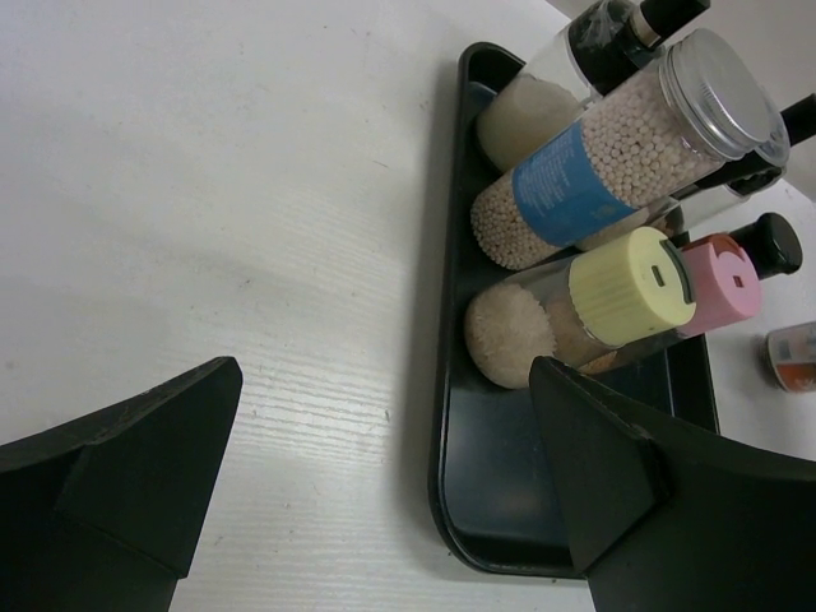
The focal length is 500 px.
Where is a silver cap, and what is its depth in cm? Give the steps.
Pixel: (706, 79)
Endpoints: (677, 43), (755, 147)
Span in the image = sqrt((755 - 677)**2 + (147 - 43)**2) = 130 px
Physical span ~ 5.5 cm
Depth = focal length * physical span / span in the image = 500 * 5.5 / 130 = 21.2 cm
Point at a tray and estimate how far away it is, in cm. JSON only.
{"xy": [494, 504], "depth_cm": 26.2}
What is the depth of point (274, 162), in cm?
25.9
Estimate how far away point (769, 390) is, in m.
0.456
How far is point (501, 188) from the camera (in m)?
0.295
